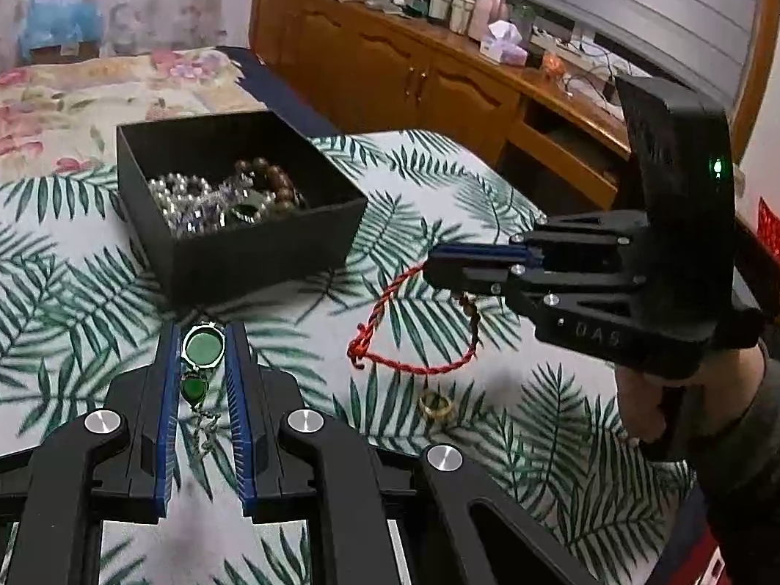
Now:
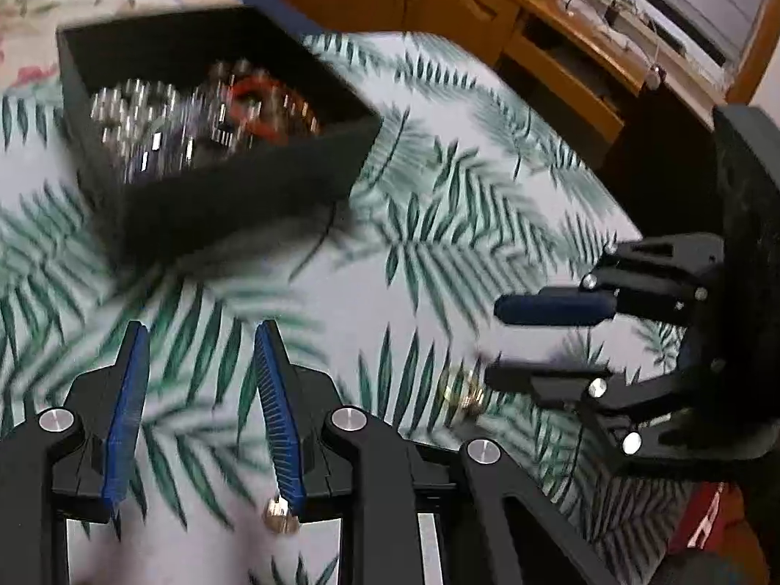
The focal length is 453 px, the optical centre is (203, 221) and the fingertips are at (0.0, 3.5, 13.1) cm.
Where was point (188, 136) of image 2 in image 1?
[221, 209]
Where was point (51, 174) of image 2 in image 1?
[109, 240]
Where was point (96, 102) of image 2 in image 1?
[150, 187]
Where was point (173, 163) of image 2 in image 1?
[210, 226]
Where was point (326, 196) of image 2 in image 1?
[326, 262]
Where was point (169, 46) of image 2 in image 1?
[202, 147]
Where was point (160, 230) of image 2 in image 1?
[196, 284]
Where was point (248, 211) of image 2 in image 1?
[265, 272]
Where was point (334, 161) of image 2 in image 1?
[327, 230]
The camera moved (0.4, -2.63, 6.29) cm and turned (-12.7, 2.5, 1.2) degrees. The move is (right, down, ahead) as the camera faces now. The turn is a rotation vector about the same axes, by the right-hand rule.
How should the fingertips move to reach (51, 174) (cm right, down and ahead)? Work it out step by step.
Same point in image 1: (109, 240)
Lens distortion: too large to triangulate
Depth ≈ 23.1 cm
Right of the camera ≈ -8.1 cm
Down from the camera ≈ -2.5 cm
From the fingertips = (right, down, depth) - fingertips = (-8.1, -2.5, 23.1) - (0.0, 3.5, 13.1) = (-8.1, -6.0, 10.0) cm
Would the fingertips close on that exact spot? no
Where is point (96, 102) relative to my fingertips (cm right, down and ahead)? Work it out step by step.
Same point in image 1: (150, 187)
Lens distortion: too large to triangulate
Depth ≈ 24.7 cm
Right of the camera ≈ -6.1 cm
Down from the camera ≈ -6.8 cm
From the fingertips = (right, down, depth) - fingertips = (-6.1, -6.8, 24.7) - (0.0, 3.5, 13.1) = (-6.1, -10.3, 11.6) cm
Would the fingertips close on that exact spot? no
